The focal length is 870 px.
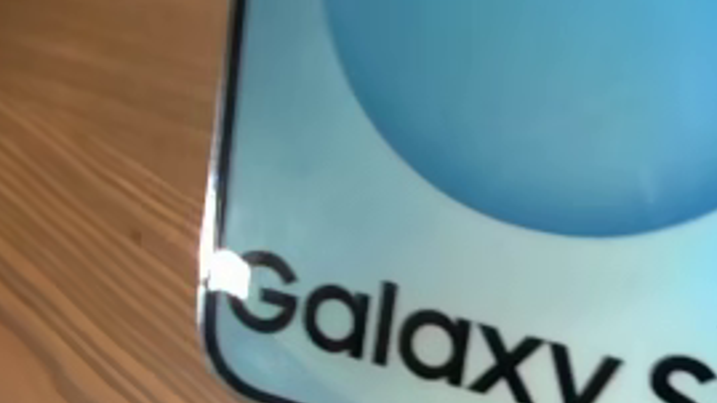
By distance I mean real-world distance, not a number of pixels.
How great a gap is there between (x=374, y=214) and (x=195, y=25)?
1.300ft

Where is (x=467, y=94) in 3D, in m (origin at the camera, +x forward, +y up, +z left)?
(0.080, 0.010, -0.010)

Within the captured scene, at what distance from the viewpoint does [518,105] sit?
0.08m

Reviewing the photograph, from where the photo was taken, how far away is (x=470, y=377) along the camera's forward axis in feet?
0.27

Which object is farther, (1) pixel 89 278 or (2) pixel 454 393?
(1) pixel 89 278

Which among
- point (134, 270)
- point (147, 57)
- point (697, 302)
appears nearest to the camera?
point (697, 302)

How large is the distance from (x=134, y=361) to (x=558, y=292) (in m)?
0.38

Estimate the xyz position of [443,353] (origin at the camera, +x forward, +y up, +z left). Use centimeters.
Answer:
(8.4, -1.5, -0.9)

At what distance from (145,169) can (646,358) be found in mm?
407

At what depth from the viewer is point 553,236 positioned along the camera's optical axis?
0.08 metres

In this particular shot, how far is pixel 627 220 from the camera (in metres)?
0.07

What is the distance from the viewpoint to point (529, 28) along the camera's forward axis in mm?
78

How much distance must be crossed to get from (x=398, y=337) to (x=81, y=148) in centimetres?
43.6

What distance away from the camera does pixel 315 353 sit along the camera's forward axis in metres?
0.09

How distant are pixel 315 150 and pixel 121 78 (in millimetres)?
421

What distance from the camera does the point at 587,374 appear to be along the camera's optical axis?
7.8 centimetres

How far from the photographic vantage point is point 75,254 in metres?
0.47

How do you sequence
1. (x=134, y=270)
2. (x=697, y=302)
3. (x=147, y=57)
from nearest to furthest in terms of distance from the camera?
(x=697, y=302) < (x=134, y=270) < (x=147, y=57)

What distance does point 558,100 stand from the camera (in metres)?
0.08

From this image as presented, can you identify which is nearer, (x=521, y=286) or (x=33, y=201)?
(x=521, y=286)

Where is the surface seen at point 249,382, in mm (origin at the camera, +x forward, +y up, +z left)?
(94, -19, 11)
